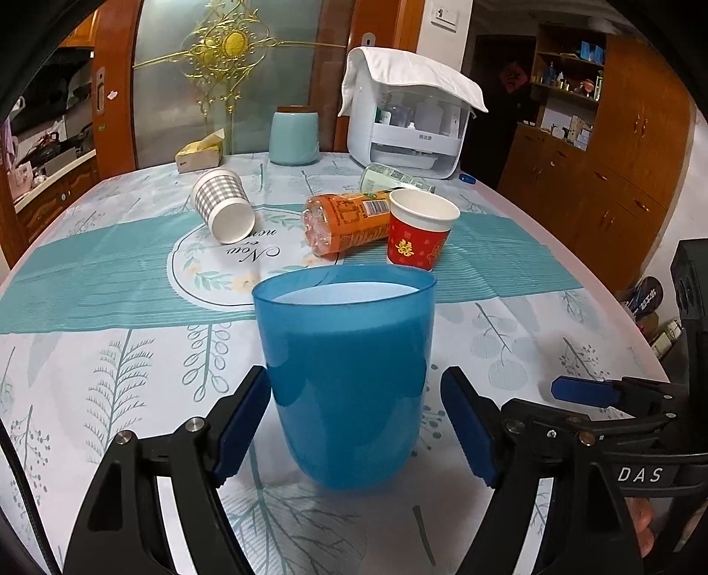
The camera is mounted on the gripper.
Q1. camera to the orange bottle located at (349, 220) longer than camera to pixel (143, 427)? Answer yes or no.
A1. Yes.

Q2. Where in the image can you see a red paper cup?
A2. (418, 230)

Q3. Which has the larger distance to the camera, pixel (303, 496) or pixel (368, 145)?
A3. Pixel (368, 145).

Q4. Locate the white appliance with one point.
A4. (407, 124)

Q5. Camera distance of pixel (409, 116)?
A5. 19.0 inches.

Q6. Find the teal canister. Give the pixel, then the depth in inches.
A6. (294, 137), 19.0 inches

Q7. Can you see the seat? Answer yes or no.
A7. No.

